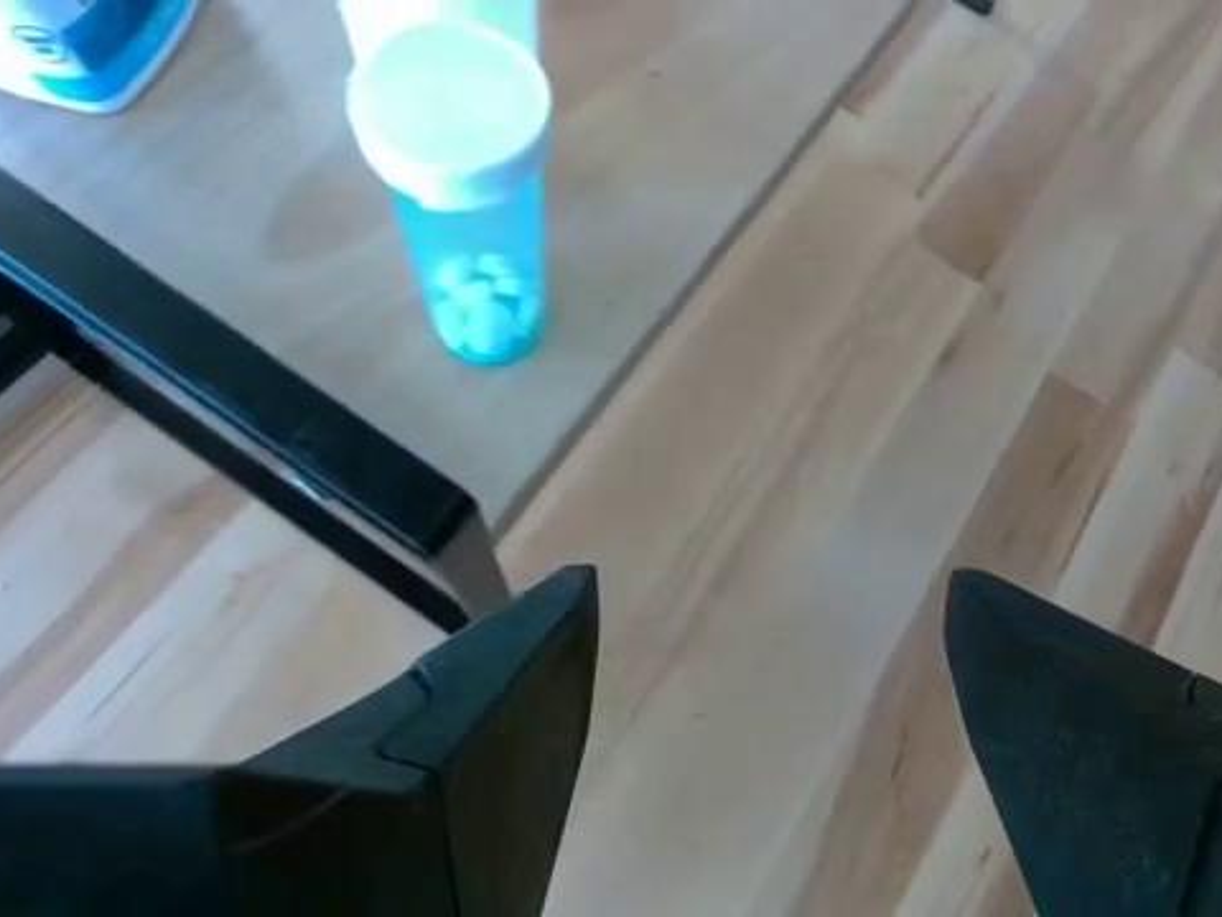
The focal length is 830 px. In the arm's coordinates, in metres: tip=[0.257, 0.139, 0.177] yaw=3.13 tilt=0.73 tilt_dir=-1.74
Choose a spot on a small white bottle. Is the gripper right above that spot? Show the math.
Small white bottle: at (72, 52)
Where the gripper would land: (669, 721)
Gap right in the picture ≈ -0.129 m
Gap up in the picture ≈ 0.108 m
Picture right, in the arm's axes = (cos(yaw), sin(yaw)) = (cos(3.13), sin(3.13)) = (-1.000, 0.012)
Picture up, in the arm's axes = (-sin(yaw), cos(yaw)) = (-0.012, -1.000)
Move = gap right × picture right + gap up × picture up = -0.129 × (-1.000, 0.012) + 0.108 × (-0.012, -1.000) = (0.128, -0.110) m
Target = tip + move = (0.257, 0.139) + (0.128, -0.110) = (0.385, 0.029) m
Distance to move = √(0.128² + (-0.110)²) = 0.169 m
Lined up (within 0.02 m)? 0.169 ≥ 0.02, so no
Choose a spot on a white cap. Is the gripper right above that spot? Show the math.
White cap: at (449, 85)
Where the gripper would land: (669, 721)
Gap right in the picture ≈ -0.048 m
Gap up in the picture ≈ 0.065 m
Picture right, in the arm's axes = (cos(yaw), sin(yaw)) = (cos(3.13), sin(3.13)) = (-1.000, 0.012)
Picture up, in the arm's axes = (-sin(yaw), cos(yaw)) = (-0.012, -1.000)
Move = gap right × picture right + gap up × picture up = -0.048 × (-1.000, 0.012) + 0.065 × (-0.012, -1.000) = (0.047, -0.066) m
Target = tip + move = (0.257, 0.139) + (0.047, -0.066) = (0.304, 0.073) m
Distance to move = √(0.047² + (-0.066)²) = 0.081 m
Lined up (within 0.02 m)? 0.081 ≥ 0.02, so no
